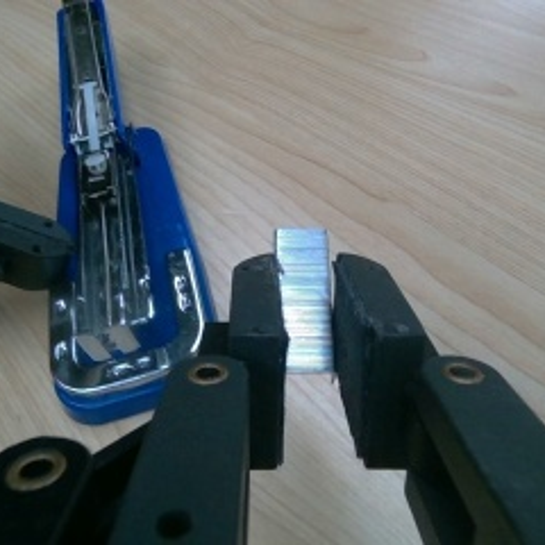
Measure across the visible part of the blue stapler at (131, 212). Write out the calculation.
True size ≈ 5.5 cm
Opposite edges: (57, 212), (185, 212)
Apparent size = 185 − 57 = 128 px
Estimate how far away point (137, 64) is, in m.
0.286
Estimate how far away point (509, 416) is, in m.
0.061
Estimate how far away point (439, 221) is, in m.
0.197
